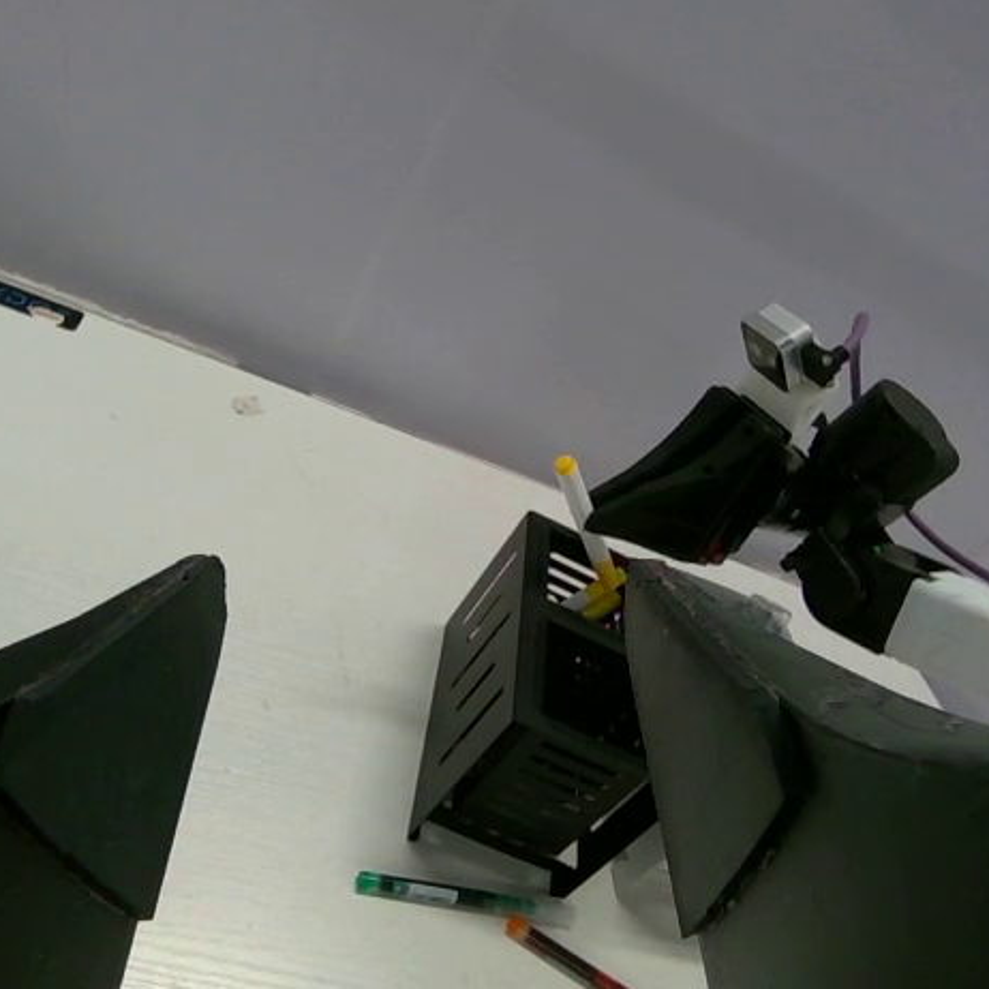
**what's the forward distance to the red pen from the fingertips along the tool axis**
1.8 centimetres

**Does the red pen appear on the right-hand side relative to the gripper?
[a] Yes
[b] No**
[a] Yes

